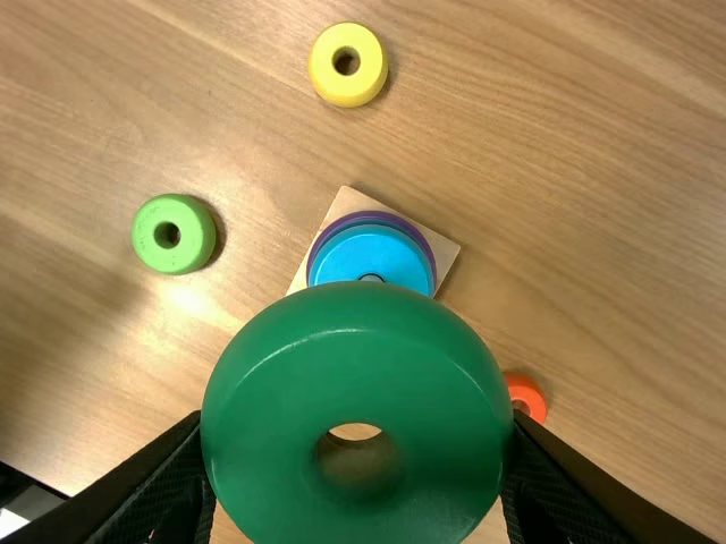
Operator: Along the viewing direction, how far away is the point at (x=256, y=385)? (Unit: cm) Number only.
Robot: 7.4
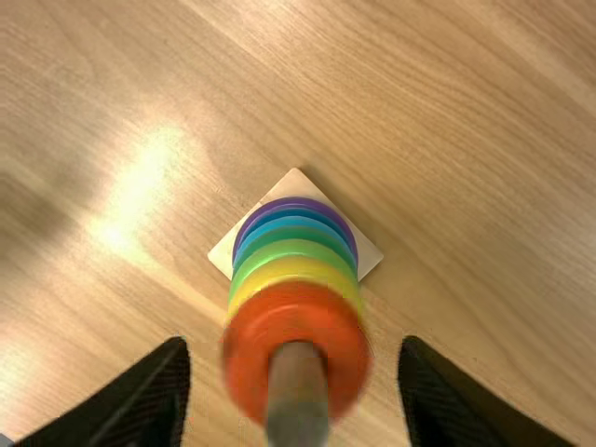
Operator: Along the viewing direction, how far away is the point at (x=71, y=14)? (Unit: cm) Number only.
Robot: 23.9
